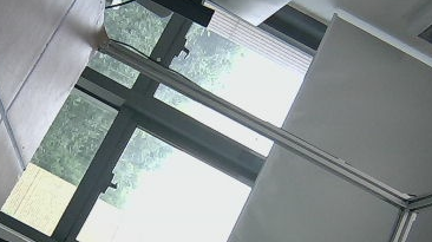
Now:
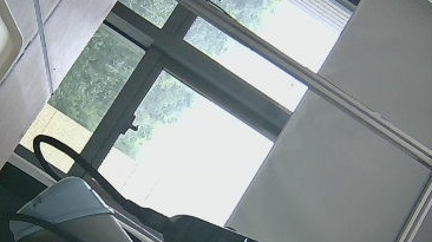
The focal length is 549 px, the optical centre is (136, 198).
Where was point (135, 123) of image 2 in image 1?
[114, 180]
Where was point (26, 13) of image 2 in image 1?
out of view
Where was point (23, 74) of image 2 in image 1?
out of view
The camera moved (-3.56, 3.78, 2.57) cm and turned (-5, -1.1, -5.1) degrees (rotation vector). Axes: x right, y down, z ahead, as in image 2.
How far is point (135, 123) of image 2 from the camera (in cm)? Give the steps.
Match in image 1: (114, 180)
Lens distortion: small
Corrected for the turn = (114, 180) rotated by (5, 1.1, 5.1) degrees = (128, 130)
Disparity in x = 128 − 135 = -7 px, too small to triangulate
Depth ≈ 284.5 cm
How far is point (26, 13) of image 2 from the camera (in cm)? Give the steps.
Match in image 1: out of view, so can't triangulate
Depth ≈ 81.1 cm
